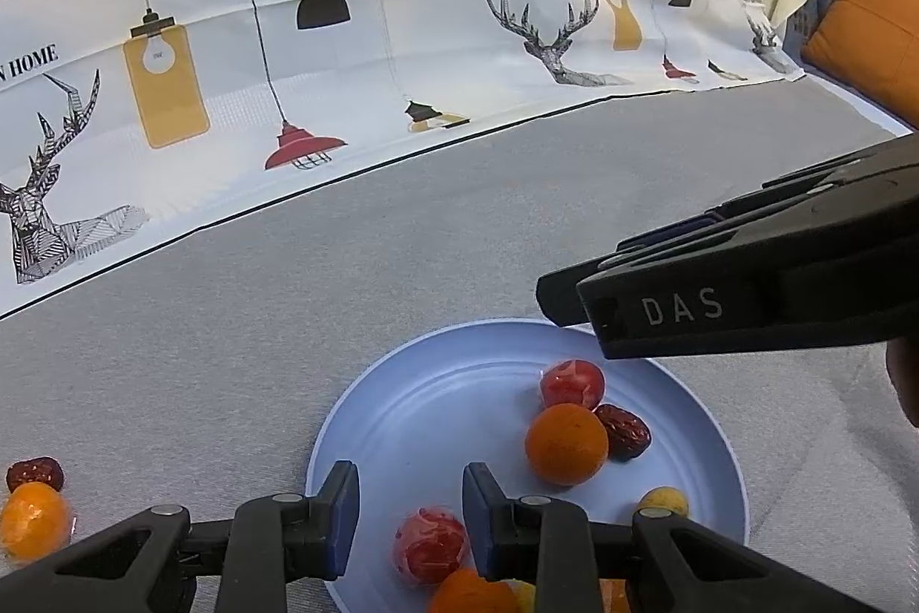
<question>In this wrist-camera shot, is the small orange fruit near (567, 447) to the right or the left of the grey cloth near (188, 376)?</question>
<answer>right</answer>
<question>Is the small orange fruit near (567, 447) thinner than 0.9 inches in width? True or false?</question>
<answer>false</answer>
